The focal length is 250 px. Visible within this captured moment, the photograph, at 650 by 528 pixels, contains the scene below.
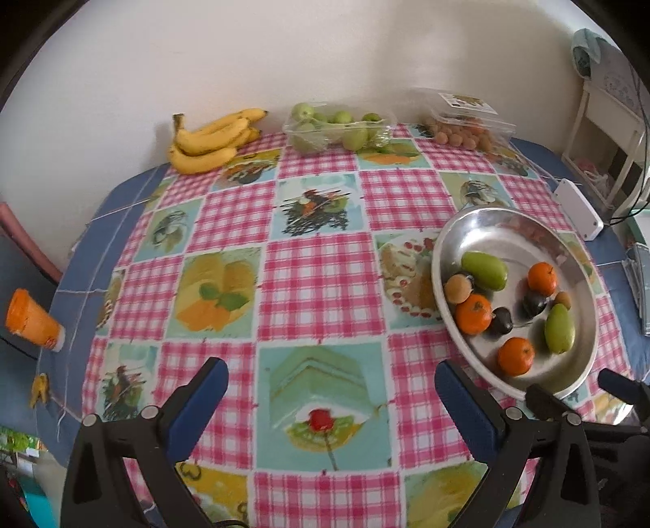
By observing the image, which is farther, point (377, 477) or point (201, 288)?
point (201, 288)

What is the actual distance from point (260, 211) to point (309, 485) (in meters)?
0.321

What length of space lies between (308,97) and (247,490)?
23.94 inches

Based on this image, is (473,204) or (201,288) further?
(473,204)

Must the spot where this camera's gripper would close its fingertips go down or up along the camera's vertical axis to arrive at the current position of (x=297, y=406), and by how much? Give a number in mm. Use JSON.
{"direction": "down", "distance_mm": 67}

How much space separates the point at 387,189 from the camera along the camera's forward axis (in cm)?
31.8

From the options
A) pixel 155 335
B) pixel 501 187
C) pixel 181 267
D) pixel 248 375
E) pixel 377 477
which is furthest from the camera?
pixel 501 187

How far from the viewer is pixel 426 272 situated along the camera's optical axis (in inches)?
9.78

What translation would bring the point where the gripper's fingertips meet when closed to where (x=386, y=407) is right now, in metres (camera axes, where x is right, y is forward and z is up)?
(0.048, 0.055, -0.066)

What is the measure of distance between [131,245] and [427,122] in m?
0.614

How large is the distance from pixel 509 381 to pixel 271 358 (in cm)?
22.4

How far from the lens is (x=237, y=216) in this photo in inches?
12.67

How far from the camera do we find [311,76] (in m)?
0.360

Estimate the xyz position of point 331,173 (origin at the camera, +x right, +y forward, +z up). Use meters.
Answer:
(0.003, 0.345, 0.168)

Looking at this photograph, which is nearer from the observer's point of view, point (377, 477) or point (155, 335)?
point (377, 477)

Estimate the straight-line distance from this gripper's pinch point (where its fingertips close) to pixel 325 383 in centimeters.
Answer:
8.6

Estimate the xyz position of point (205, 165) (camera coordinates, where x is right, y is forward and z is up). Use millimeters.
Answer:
(-235, 391, 227)

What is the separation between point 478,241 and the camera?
0.257 metres

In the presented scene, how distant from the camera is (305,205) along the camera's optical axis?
0.317 metres

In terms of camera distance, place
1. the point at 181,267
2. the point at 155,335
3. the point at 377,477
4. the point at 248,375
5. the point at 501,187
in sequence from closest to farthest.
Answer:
the point at 377,477 < the point at 248,375 < the point at 155,335 < the point at 181,267 < the point at 501,187

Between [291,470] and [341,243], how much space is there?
235 millimetres

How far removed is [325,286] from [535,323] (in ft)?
0.782

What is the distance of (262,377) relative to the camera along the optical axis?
0.209 metres

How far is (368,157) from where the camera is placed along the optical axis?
36.0 cm

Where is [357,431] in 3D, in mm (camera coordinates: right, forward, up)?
(23, 178, -118)

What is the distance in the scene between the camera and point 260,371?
0.212 m

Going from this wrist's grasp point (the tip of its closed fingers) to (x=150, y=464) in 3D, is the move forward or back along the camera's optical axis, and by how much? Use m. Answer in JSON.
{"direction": "back", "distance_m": 0.091}
